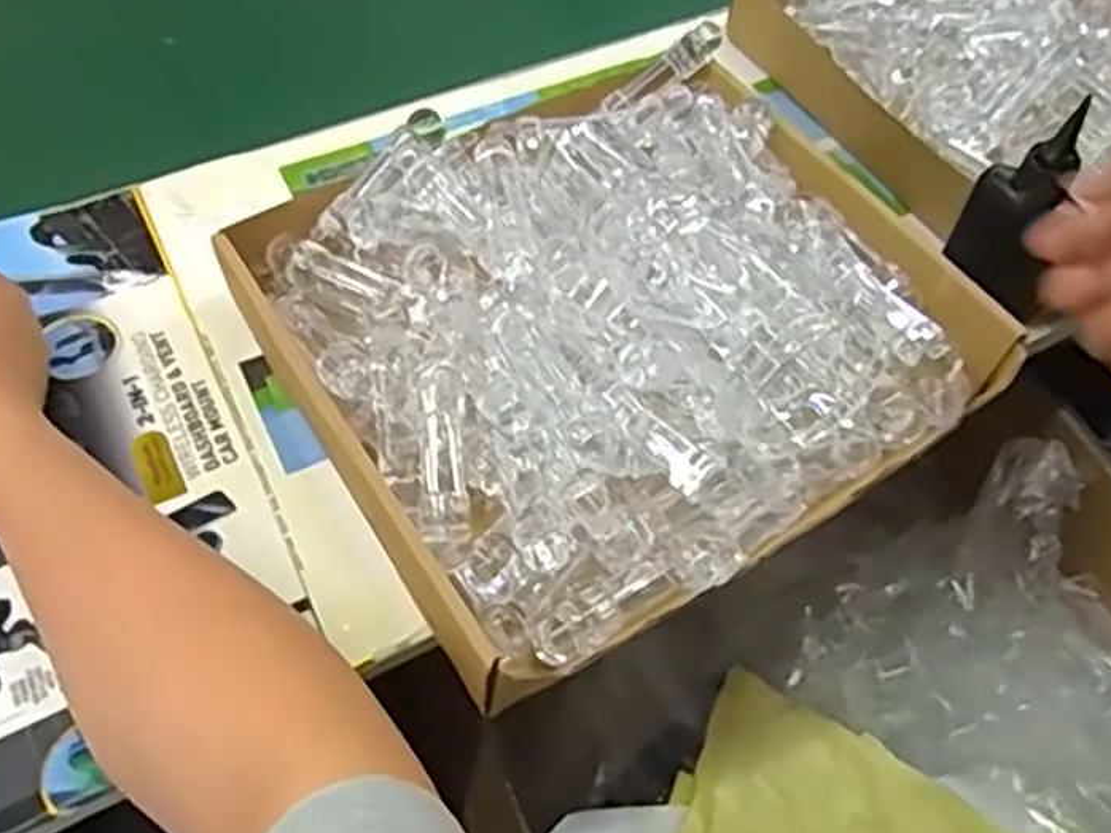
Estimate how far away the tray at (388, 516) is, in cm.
50.5
